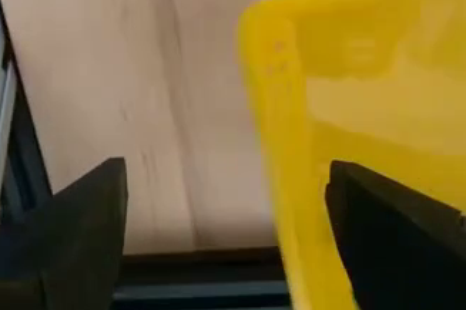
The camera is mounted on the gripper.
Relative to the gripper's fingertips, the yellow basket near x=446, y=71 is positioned 8 centimetres to the right, 1 centimetre up and 6 centimetres forward.
